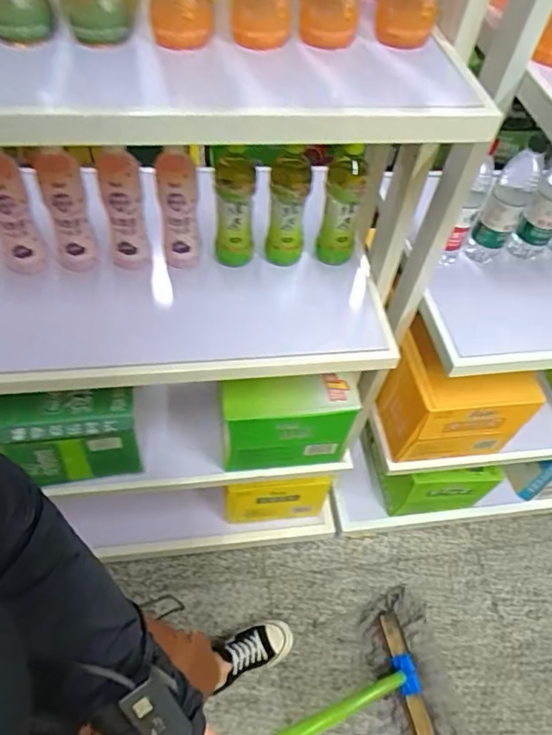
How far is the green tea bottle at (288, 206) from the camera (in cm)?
88.8
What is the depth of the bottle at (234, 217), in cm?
87.1
